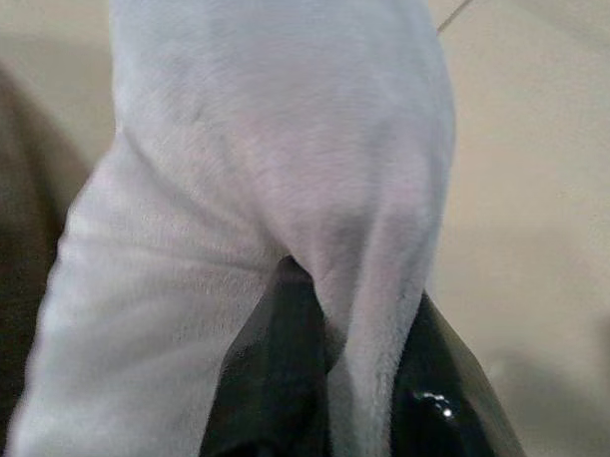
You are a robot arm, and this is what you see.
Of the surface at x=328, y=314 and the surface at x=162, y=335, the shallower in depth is the surface at x=328, y=314.
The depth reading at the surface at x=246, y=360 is 6.0 cm.
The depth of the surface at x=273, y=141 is 8.0 cm.
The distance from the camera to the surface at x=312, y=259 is 6.9 cm.
